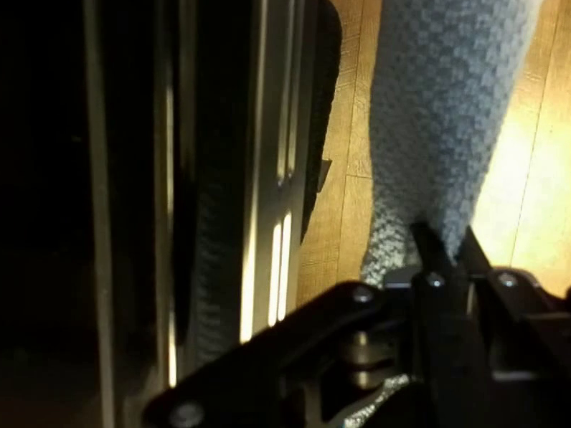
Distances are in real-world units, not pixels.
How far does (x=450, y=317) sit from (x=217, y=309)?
2.78 inches

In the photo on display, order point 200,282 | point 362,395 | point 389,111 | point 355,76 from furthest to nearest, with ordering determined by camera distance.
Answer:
point 355,76
point 389,111
point 200,282
point 362,395

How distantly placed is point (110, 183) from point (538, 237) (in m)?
0.965

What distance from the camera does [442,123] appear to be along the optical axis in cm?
15.8

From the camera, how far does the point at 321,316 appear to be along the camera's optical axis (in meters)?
0.113

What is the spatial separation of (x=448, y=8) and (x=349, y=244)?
2.975ft

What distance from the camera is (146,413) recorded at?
8.8 cm

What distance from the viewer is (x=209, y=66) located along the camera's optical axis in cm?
13.1

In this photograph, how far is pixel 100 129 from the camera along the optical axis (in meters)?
0.121

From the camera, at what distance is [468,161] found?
0.524 ft

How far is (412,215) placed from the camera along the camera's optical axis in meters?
0.169

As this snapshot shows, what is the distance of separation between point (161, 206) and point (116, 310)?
28 mm

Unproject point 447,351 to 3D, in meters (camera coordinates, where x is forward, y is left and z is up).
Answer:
(0.091, -0.029, -0.025)

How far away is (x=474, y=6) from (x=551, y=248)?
919 millimetres

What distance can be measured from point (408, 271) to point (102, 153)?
82 mm

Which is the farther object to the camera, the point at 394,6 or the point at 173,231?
the point at 394,6

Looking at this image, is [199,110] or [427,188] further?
[427,188]

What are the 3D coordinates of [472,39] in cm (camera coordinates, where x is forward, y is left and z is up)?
(14.8, -5.4, 5.1)

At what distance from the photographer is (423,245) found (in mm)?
151

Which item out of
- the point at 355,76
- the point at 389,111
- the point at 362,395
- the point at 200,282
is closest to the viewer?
the point at 362,395

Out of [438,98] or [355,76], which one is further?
[355,76]

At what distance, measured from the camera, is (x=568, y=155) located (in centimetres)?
89.0

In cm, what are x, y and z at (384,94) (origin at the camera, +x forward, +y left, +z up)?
(16.8, -3.2, 3.9)
